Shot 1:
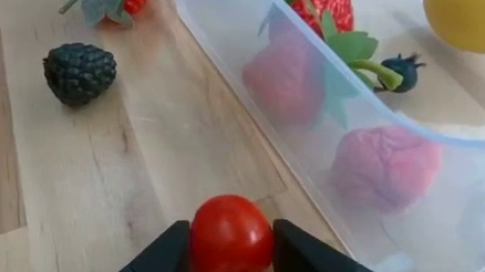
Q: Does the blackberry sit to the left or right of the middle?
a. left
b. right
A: a. left
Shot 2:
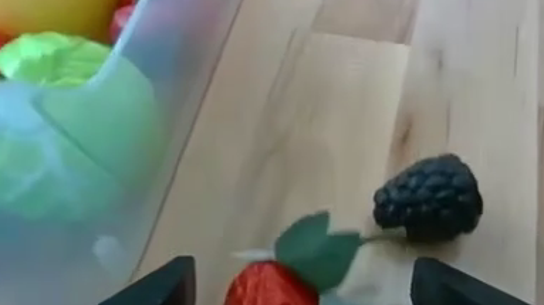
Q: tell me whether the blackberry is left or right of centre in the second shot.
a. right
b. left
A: a. right
